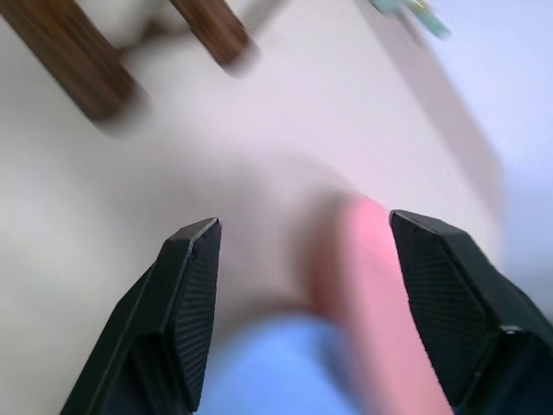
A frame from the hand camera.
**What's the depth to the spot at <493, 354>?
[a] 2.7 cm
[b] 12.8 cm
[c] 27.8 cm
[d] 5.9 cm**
[d]

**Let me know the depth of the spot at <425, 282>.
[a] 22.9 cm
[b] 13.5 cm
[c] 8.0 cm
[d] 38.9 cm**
[c]

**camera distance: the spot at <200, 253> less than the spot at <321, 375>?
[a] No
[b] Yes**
[b]

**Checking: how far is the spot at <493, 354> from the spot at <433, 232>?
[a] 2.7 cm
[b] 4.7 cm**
[a]

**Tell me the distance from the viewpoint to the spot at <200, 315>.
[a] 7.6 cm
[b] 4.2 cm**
[a]

